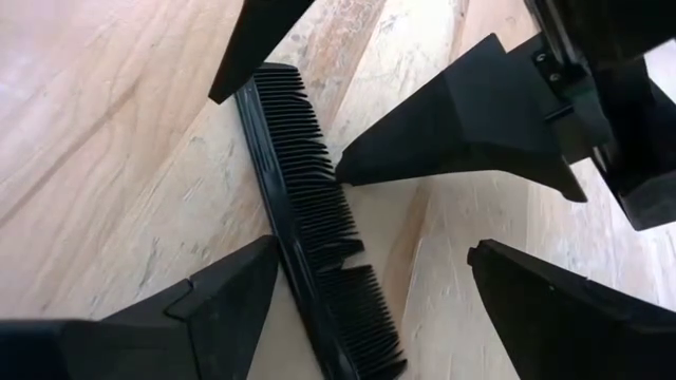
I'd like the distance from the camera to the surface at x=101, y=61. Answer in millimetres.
111
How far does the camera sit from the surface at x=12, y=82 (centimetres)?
10.0
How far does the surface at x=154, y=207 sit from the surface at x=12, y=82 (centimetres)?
5.6
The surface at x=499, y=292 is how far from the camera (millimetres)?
90
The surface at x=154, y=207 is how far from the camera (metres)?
0.099
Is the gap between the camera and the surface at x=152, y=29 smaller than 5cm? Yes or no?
No
